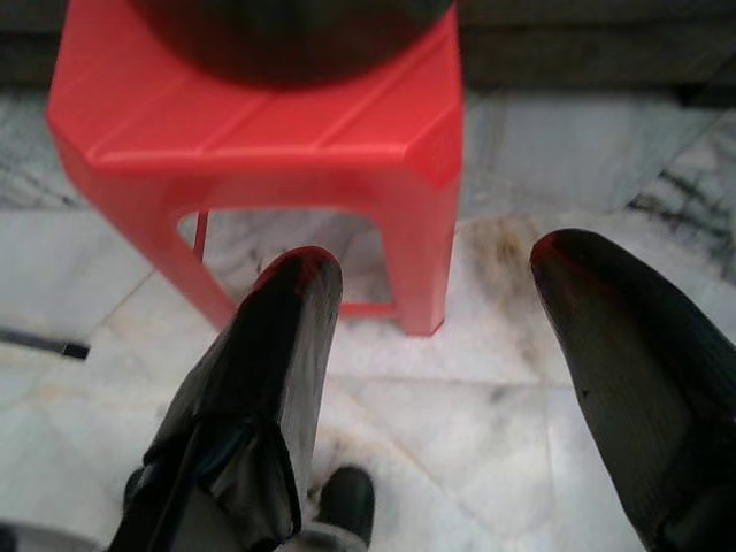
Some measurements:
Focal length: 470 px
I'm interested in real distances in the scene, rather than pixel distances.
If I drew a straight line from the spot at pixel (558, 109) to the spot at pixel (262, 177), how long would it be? about 67.1cm
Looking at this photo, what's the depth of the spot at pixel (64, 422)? about 66.4cm
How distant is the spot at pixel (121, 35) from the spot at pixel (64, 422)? about 59.4cm
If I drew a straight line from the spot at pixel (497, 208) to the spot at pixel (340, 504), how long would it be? about 47.4cm
